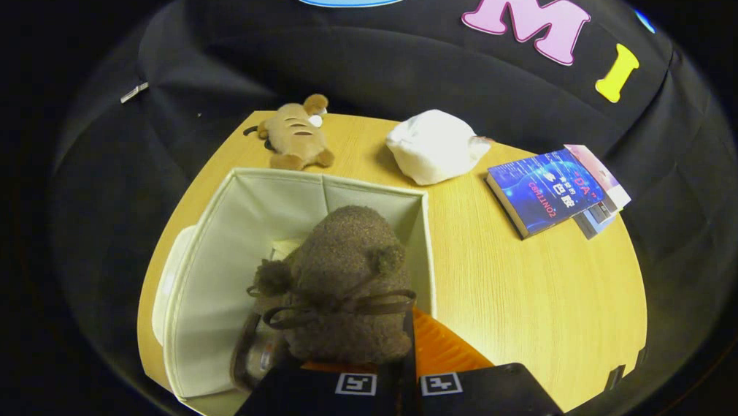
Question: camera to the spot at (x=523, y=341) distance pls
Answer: 25.9 centimetres.

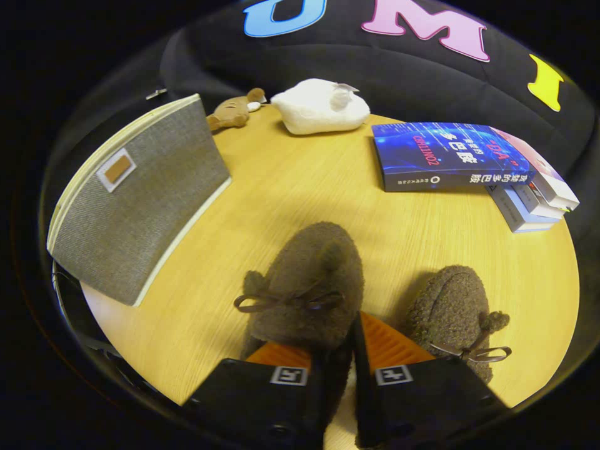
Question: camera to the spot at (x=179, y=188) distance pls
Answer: 22.3 centimetres.

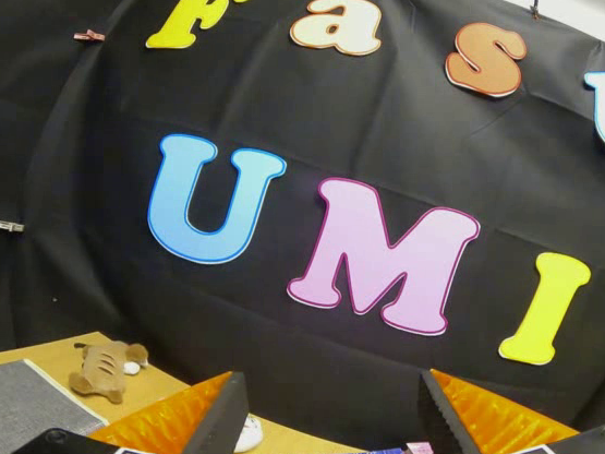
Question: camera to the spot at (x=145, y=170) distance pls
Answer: 89.2 centimetres.

